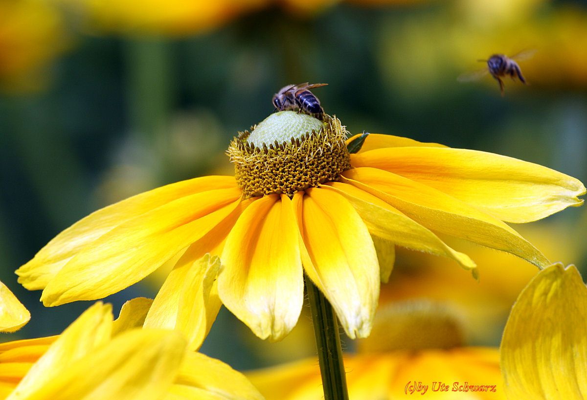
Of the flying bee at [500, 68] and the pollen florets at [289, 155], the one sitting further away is the flying bee.
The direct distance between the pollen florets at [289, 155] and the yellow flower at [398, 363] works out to 0.078 metres.
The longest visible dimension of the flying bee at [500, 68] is 0.022 metres.
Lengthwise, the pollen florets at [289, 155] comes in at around 0.024 metres.
